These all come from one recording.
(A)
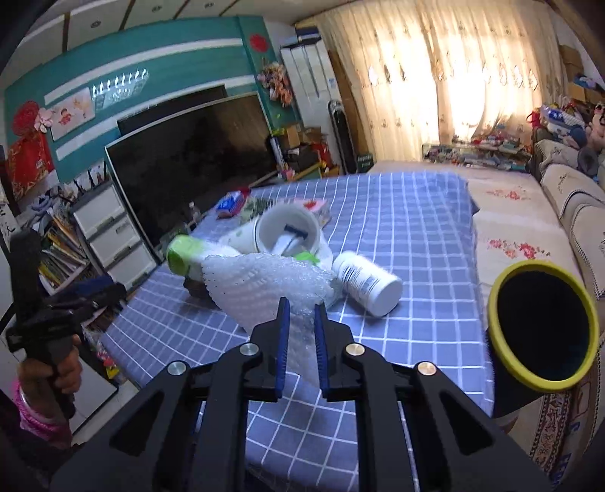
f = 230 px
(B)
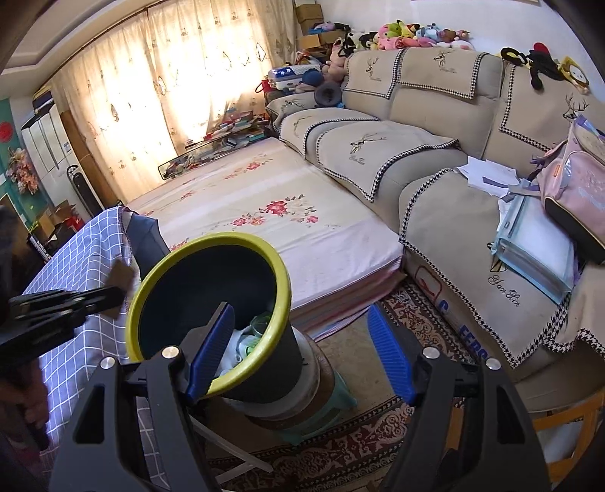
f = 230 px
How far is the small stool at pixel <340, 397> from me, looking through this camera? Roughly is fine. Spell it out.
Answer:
fifty-one centimetres
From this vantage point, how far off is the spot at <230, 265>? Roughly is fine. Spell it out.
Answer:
thirty-four centimetres
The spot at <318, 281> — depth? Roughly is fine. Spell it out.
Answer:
eighty-five centimetres
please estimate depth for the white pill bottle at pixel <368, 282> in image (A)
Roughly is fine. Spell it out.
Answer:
twenty-three centimetres
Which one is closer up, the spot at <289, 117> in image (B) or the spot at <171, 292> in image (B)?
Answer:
the spot at <171, 292> in image (B)
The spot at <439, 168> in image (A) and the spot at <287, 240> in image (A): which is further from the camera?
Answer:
the spot at <439, 168> in image (A)
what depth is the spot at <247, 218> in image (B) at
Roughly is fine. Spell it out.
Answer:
one hundred twenty-four centimetres
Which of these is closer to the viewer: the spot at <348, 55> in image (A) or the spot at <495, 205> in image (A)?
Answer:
the spot at <495, 205> in image (A)
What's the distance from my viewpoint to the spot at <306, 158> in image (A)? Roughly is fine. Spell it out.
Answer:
two hundred nineteen centimetres
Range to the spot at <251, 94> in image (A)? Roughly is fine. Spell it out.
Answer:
one hundred seventy-eight centimetres
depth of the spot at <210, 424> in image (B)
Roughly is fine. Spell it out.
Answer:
sixty-six centimetres
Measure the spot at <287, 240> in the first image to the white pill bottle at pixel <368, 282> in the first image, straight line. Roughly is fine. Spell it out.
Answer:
fifteen centimetres
